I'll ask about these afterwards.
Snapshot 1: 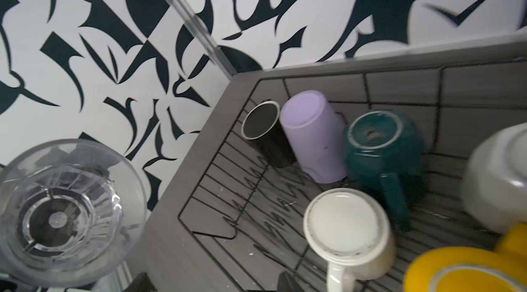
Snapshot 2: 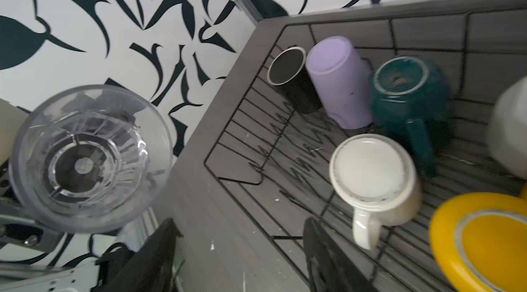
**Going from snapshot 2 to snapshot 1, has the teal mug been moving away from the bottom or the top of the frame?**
the top

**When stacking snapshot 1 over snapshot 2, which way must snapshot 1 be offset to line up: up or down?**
up

